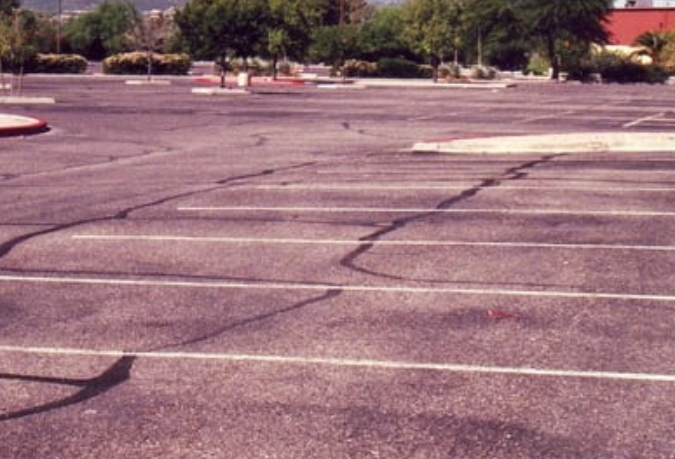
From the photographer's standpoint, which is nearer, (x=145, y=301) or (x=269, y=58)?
(x=145, y=301)

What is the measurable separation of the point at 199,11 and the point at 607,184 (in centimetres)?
4873

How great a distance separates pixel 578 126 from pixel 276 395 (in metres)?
27.5

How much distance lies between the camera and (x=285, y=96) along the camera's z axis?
51273mm

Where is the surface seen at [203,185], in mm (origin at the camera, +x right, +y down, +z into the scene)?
(-1854, -600, 17551)

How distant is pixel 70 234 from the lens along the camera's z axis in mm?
12771

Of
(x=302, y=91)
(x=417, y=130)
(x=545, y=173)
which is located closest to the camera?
(x=545, y=173)

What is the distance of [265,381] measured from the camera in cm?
730

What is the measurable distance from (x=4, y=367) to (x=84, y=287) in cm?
256

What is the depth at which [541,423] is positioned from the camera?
661cm

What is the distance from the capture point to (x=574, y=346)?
8.24m

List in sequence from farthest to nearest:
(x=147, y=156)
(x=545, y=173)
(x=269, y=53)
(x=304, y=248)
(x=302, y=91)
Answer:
1. (x=269, y=53)
2. (x=302, y=91)
3. (x=147, y=156)
4. (x=545, y=173)
5. (x=304, y=248)

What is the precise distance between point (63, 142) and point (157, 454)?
2086 centimetres

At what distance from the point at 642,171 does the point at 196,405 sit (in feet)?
45.1

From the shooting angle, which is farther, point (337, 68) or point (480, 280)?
point (337, 68)

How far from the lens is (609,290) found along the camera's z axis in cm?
1009

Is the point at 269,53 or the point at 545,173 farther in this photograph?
the point at 269,53

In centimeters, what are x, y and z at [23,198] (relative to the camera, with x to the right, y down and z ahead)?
(-405, -40, 1626)

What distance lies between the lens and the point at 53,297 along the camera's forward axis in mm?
9628

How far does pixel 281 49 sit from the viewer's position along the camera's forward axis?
224 ft

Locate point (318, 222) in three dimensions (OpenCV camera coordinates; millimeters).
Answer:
(-209, -77, 13730)

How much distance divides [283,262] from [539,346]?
349cm

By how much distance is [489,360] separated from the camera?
7.84 meters
